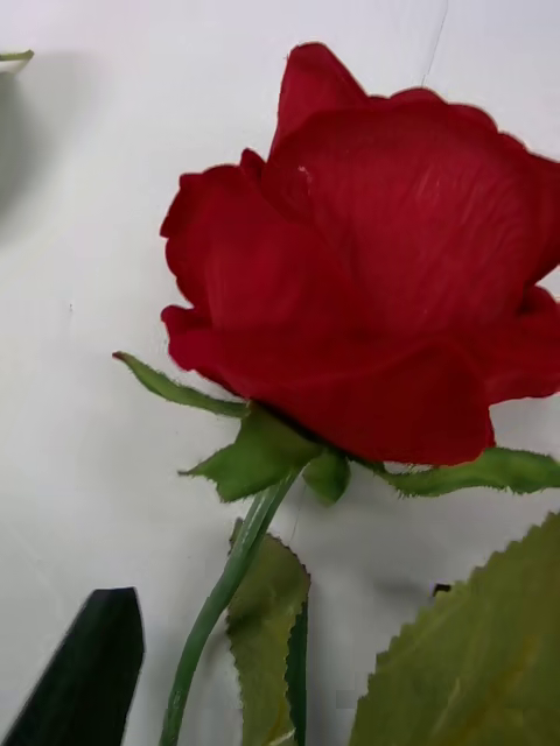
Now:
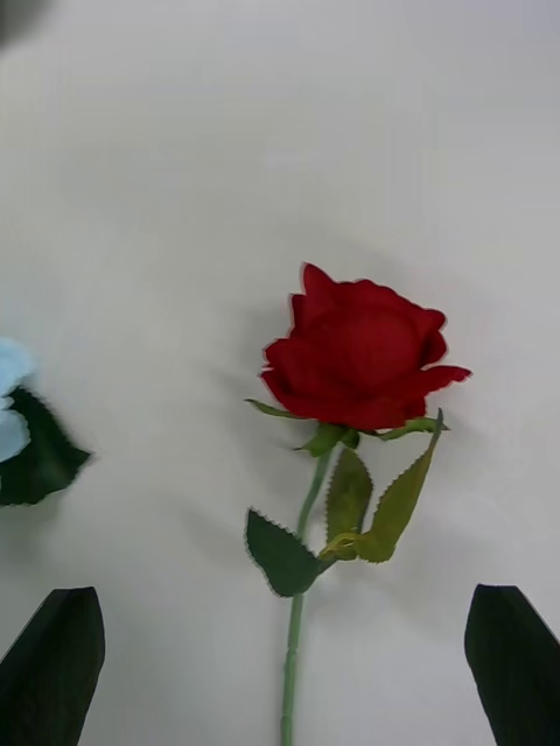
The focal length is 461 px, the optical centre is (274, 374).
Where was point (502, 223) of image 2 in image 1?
out of view
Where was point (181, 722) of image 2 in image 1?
out of view
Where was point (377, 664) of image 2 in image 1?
out of view
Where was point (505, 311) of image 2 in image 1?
out of view
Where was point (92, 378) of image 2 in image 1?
out of view
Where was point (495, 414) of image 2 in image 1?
out of view
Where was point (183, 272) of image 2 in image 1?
out of view
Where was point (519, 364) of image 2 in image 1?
out of view
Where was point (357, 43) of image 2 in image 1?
out of view
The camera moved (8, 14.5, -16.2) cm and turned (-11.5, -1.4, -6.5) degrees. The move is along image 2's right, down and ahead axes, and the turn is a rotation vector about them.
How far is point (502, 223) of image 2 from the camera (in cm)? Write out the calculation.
Same point in image 1: out of view, so can't triangulate
Depth by eye: about 24.0 cm
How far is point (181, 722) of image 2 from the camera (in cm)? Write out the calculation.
Same point in image 1: out of view, so can't triangulate
Depth by eye: about 23.9 cm
